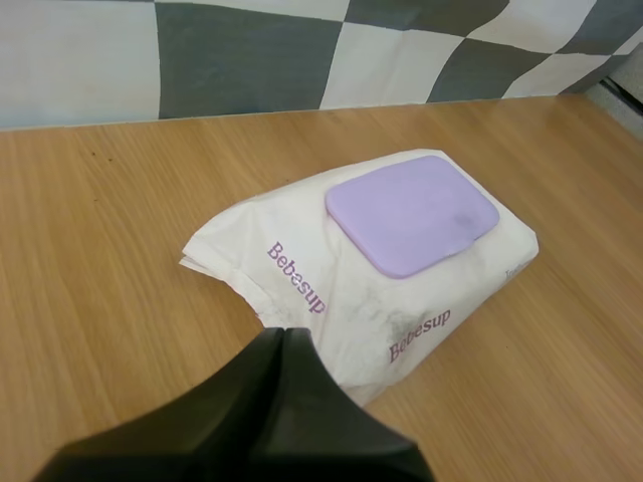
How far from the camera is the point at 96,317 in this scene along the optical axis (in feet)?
0.69

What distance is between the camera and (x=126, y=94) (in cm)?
28.7

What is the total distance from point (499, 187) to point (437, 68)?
0.15 m

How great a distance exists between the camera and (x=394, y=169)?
0.795 feet

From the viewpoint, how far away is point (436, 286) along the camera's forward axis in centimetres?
20.2

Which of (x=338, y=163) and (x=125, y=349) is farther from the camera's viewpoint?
(x=338, y=163)

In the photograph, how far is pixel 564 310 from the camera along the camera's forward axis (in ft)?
1.07

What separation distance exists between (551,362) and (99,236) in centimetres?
32.5

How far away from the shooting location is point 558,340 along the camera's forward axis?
305mm

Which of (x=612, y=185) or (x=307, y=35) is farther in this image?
(x=612, y=185)

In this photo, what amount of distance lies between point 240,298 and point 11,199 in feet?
0.49

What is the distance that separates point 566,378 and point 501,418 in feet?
0.24

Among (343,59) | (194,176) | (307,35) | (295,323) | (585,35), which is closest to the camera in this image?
(295,323)

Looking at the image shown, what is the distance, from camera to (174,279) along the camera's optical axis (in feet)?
0.78

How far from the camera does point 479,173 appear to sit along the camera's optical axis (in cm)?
40.6

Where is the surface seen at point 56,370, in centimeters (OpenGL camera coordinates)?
(-13.3, -6.4, -18.9)

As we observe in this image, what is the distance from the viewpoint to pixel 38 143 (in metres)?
0.26

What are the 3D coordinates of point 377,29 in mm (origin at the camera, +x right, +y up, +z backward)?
(44, 192, -353)

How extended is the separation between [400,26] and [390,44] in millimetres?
18

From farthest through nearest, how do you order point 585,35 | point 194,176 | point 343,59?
point 585,35 > point 343,59 > point 194,176

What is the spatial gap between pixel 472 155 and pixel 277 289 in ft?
1.03

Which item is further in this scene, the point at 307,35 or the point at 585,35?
the point at 585,35

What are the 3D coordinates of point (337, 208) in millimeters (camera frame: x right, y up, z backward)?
(5, 17, -215)
